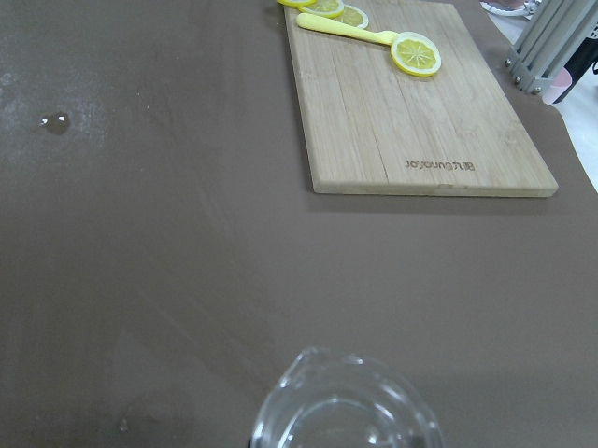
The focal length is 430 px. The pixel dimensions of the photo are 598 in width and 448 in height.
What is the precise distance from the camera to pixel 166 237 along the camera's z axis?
0.33 meters

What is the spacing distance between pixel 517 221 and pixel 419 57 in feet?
0.71

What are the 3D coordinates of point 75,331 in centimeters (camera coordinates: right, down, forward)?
(-14.4, 7.0, 27.7)

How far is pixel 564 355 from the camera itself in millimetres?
329

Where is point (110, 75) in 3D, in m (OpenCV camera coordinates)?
(-0.185, -0.144, 0.421)

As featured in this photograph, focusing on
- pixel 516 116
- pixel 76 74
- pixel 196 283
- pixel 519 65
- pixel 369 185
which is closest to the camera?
pixel 196 283

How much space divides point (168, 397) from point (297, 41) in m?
0.39

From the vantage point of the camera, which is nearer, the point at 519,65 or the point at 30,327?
the point at 30,327

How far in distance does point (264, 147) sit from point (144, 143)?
0.11 m

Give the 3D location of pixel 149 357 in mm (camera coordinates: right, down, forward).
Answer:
(-96, 86, 276)

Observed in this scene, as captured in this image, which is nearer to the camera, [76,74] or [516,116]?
[76,74]

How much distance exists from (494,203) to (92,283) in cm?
35.3

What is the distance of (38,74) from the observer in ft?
1.32

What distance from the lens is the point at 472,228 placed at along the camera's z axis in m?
0.39

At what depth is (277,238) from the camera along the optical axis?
0.34 meters

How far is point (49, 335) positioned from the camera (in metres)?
0.27

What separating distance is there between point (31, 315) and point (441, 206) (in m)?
0.33

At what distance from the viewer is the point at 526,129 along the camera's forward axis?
48.2 cm

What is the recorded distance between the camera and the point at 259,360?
28.7 centimetres

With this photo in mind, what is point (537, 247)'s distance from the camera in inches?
15.29

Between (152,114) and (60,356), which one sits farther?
(152,114)

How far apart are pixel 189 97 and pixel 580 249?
1.297 ft

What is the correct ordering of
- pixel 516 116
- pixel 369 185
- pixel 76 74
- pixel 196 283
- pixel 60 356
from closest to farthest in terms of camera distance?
pixel 60 356 → pixel 196 283 → pixel 369 185 → pixel 76 74 → pixel 516 116
